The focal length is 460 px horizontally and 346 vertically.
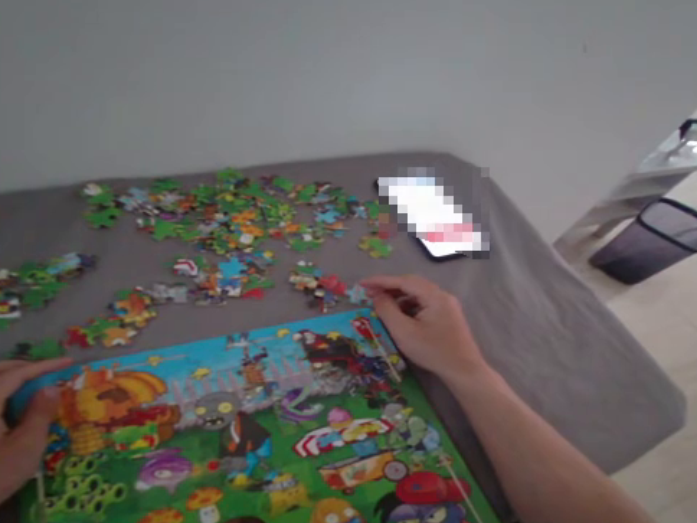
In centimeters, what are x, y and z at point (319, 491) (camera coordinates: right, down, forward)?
(-2.1, 21.9, 30.9)

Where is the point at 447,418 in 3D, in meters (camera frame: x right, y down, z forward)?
(0.083, 0.175, 0.365)

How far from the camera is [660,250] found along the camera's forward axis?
1297 millimetres

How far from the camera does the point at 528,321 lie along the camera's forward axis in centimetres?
45.6

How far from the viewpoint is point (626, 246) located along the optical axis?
1.341 m

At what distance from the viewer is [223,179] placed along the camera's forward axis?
20.37 inches

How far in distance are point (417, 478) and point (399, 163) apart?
0.449m

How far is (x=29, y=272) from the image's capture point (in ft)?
1.314

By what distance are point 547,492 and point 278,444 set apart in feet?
0.638

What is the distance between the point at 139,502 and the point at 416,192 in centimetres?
45.6

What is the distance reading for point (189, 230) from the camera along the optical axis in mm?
466

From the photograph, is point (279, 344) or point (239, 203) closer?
point (279, 344)

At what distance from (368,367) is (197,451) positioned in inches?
6.22

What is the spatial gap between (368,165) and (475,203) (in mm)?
141

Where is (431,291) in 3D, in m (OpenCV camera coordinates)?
(0.068, 0.033, 0.371)

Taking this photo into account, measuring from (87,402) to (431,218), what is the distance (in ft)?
1.313

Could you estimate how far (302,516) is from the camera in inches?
11.59

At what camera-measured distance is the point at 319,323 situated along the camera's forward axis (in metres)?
0.416

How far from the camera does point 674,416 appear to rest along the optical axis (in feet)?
1.311
